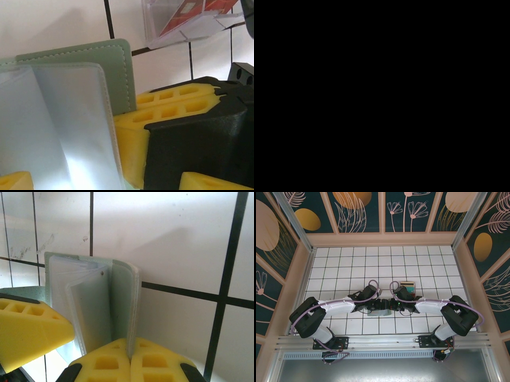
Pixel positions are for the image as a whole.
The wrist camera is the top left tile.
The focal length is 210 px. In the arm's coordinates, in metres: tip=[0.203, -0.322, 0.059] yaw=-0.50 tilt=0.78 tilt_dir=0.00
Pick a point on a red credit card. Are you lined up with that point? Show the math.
Red credit card: at (195, 1)
Spot straight below the gripper: (82, 168)
Offset right in the image: about 0.086 m
Offset up in the image: about 0.097 m
Image right, in the arm's axes = (cos(yaw), sin(yaw)) = (cos(-0.50), sin(-0.50)) = (0.878, -0.479)
Image up, in the arm's axes = (-sin(yaw), cos(yaw)) = (0.479, 0.878)
Move = offset right * image right + offset up * image up = 0.086 * (0.878, -0.479) + 0.097 * (0.479, 0.878) = (0.122, 0.044) m
Goal = tip + move = (0.203, -0.322) + (0.122, 0.044) = (0.325, -0.278) m
Length of the move = sqrt(0.122^2 + 0.044^2) = 0.130 m
Lined up (within 0.02 m)? 0.130 >= 0.02, so no
